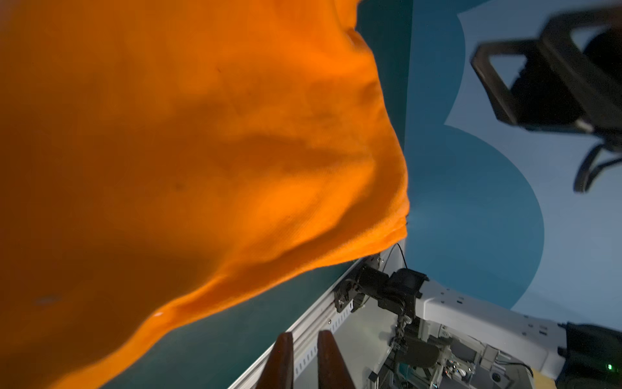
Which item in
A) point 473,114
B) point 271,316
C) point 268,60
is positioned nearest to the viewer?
point 268,60

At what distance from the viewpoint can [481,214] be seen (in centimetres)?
58.6

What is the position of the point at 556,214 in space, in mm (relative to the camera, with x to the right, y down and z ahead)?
(561, 32, 489)

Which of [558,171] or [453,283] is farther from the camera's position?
[453,283]

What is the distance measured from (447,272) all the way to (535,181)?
0.339 metres

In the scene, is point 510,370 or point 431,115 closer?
point 431,115

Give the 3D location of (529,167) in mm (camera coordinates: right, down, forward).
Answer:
(501, -68, 492)

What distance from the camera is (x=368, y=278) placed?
1.638 feet

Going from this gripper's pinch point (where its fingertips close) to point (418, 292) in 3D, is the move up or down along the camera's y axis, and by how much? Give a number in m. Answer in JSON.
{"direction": "down", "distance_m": 0.119}

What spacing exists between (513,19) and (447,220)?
44.9 centimetres

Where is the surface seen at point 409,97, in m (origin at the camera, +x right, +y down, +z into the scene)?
(0.264, -0.248, 0.566)

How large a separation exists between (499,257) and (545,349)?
34.2 cm

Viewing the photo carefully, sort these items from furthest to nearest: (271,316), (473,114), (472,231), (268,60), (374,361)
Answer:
(374,361), (472,231), (473,114), (271,316), (268,60)

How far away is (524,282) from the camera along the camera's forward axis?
0.565 meters

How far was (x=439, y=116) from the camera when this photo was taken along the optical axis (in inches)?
21.64

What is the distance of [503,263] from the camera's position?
58.7 centimetres

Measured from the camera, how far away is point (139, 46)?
0.096 metres

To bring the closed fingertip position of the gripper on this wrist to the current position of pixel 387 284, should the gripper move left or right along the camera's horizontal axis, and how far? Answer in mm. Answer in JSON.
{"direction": "right", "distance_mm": 167}

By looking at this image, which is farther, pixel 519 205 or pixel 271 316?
pixel 519 205

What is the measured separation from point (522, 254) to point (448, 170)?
26.5 centimetres

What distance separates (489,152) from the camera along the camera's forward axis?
525 millimetres

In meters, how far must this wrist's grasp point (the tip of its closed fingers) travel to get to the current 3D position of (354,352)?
0.651

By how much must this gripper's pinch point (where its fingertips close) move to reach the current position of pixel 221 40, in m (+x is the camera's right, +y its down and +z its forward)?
(-0.043, -0.124, 0.012)

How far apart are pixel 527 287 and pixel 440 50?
1.969 ft

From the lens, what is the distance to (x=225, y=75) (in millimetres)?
111

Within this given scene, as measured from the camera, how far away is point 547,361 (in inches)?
11.92

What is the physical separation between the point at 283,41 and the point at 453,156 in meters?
0.603
